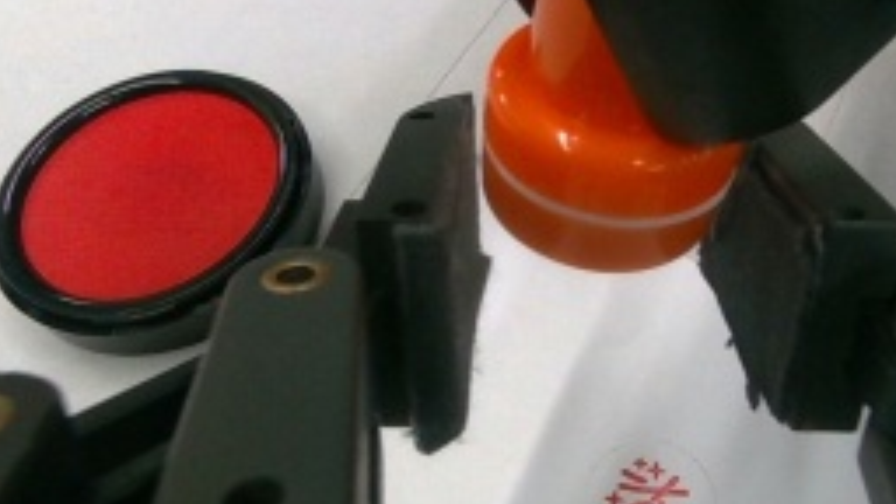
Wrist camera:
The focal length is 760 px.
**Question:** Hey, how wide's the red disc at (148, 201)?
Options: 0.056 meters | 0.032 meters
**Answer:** 0.056 meters

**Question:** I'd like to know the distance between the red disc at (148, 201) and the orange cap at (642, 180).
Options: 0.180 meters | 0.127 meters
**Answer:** 0.127 meters

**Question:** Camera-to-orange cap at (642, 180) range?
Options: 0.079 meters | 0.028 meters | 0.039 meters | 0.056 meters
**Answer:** 0.079 meters

